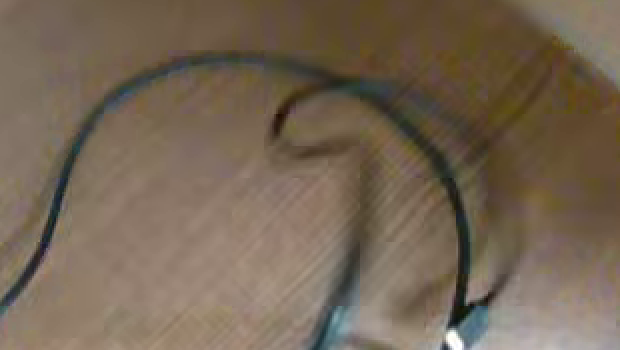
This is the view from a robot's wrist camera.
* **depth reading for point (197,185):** 37.2 cm.
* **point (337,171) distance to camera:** 38.1 cm.
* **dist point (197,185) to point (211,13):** 11.1 cm.
